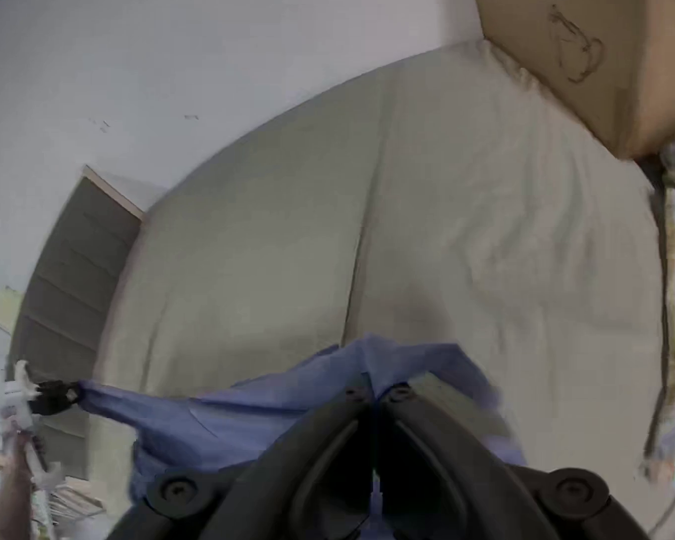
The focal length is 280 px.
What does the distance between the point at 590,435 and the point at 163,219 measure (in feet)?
3.832

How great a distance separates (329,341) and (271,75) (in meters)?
0.769

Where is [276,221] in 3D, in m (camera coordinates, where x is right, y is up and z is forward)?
(-0.112, 0.087, 0.501)

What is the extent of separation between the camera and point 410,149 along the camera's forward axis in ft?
1.381

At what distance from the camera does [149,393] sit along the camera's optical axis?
484 millimetres

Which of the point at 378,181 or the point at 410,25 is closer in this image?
the point at 378,181

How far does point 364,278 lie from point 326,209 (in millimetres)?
153

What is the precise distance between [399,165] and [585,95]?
32.3 cm

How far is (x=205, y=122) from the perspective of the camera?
2.673ft

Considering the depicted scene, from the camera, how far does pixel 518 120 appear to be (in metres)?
0.342

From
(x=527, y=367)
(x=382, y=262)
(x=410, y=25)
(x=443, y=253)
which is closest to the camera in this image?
(x=527, y=367)

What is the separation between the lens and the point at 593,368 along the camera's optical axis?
0.573 feet

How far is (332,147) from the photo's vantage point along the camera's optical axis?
1.756 ft

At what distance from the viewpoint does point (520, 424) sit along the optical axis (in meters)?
0.192

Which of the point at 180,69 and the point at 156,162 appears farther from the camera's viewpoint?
the point at 156,162

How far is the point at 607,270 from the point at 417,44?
75.1cm

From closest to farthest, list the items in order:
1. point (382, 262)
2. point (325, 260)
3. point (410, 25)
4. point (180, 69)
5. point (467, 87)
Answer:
point (382, 262)
point (325, 260)
point (467, 87)
point (410, 25)
point (180, 69)

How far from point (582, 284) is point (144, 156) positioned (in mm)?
1312

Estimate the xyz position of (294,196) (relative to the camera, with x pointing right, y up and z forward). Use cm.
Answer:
(-8.0, 13.5, 50.8)

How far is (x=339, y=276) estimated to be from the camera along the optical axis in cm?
36.9

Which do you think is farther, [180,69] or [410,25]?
[180,69]

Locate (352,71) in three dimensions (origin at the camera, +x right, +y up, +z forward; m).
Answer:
(0.026, 0.568, 0.680)

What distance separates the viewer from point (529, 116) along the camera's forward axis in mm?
336
